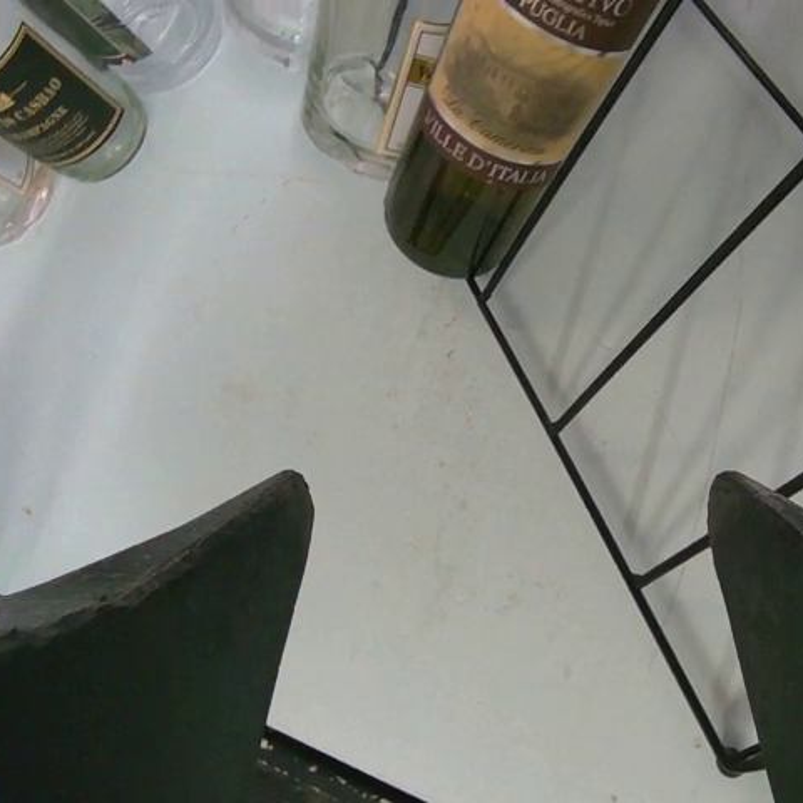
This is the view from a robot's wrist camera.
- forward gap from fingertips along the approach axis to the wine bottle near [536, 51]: 8 in
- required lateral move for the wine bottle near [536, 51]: right
